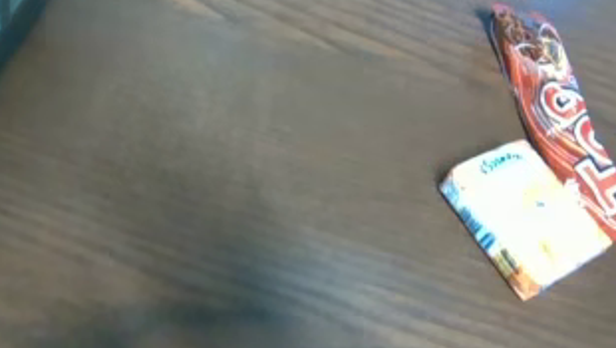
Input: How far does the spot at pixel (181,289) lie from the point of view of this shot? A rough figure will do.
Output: About 12 inches
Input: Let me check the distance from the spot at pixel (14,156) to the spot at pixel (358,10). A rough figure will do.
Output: About 9 inches
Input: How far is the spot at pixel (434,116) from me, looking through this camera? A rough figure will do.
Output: About 16 inches
